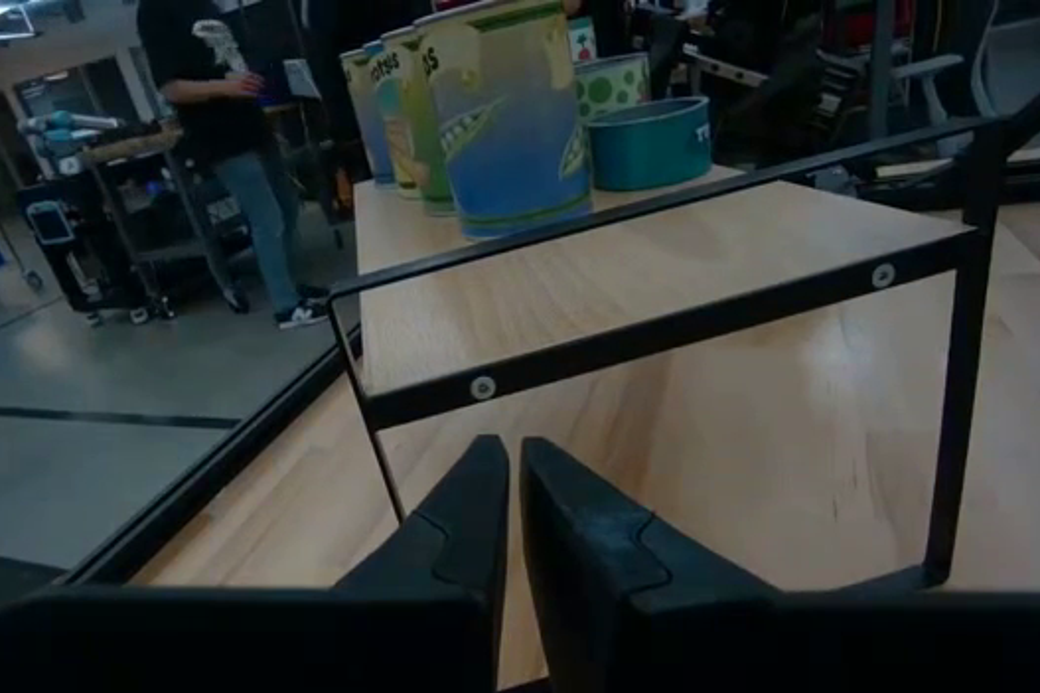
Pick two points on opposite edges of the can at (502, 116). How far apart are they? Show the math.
Real size ≈ 6.2 cm
Endpoints: (440, 131), (574, 99)
Size in pixels = √((574 - 440)² + (131 - 99)²) = 138 px
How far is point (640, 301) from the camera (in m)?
0.205
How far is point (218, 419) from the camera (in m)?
2.524
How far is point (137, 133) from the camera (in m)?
3.684
